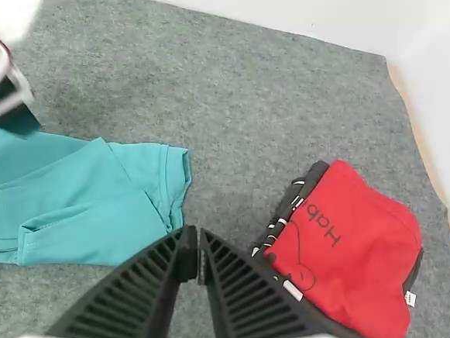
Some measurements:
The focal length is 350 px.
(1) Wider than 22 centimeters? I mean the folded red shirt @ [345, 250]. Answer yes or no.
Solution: No
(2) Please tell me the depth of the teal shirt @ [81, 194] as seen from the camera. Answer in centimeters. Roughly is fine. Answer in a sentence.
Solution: That's 33 centimeters.
